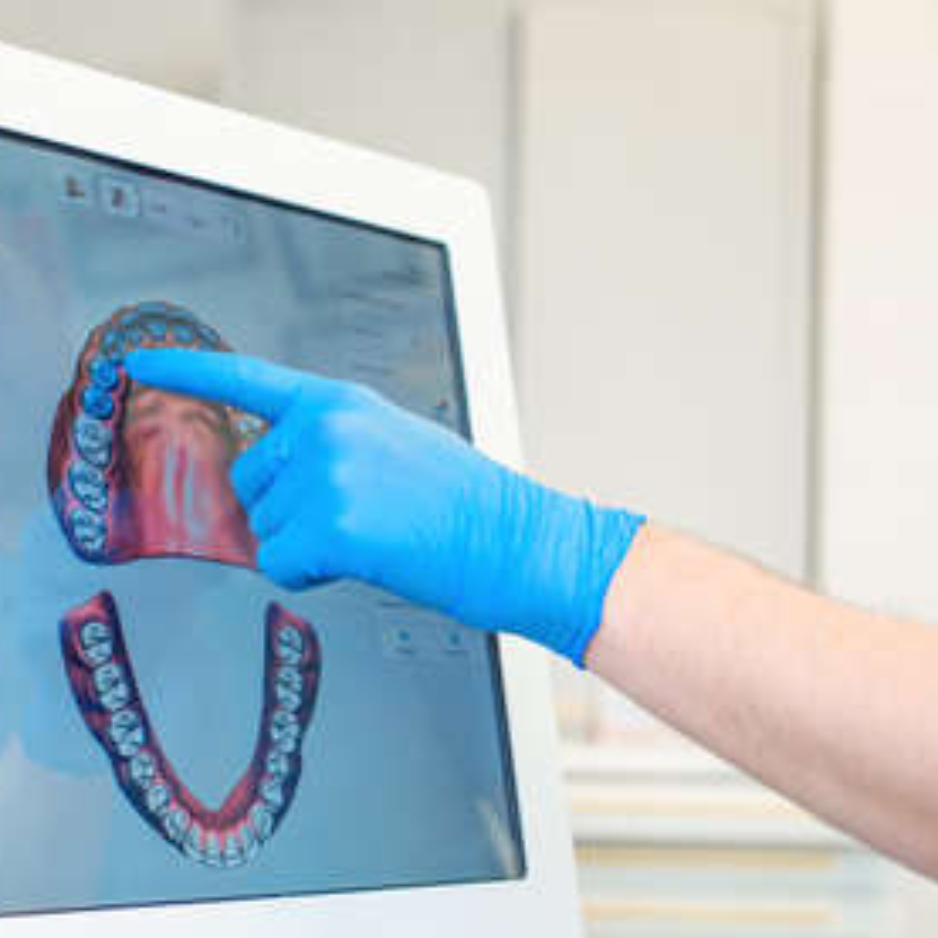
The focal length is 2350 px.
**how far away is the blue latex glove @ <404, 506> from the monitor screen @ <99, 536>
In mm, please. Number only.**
121

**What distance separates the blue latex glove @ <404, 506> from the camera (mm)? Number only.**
919

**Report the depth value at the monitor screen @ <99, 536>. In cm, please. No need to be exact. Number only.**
88

